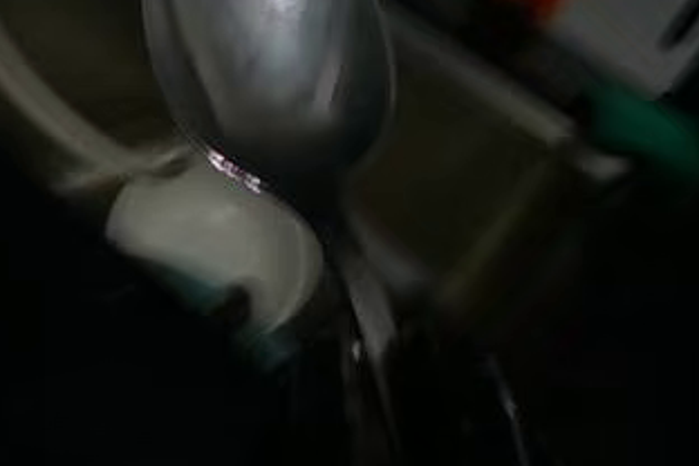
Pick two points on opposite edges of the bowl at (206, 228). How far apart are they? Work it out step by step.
Actual size ≈ 14.6 cm
Endpoints: (127, 184), (315, 289)
Size in pixels = sqrt((315 - 127)^2 + (289 - 184)^2) = 215 px
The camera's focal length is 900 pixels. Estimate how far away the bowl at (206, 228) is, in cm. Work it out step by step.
Depth = focal length * actual size / size in pixels = 900 * 14.6 / 215 = 61.1 cm
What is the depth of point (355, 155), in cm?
13.8
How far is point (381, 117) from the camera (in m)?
0.141
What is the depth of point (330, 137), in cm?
13.5
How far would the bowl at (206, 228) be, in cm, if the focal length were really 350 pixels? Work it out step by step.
Depth = focal length * actual size / size in pixels = 350 * 14.6 / 215 = 23.8 cm
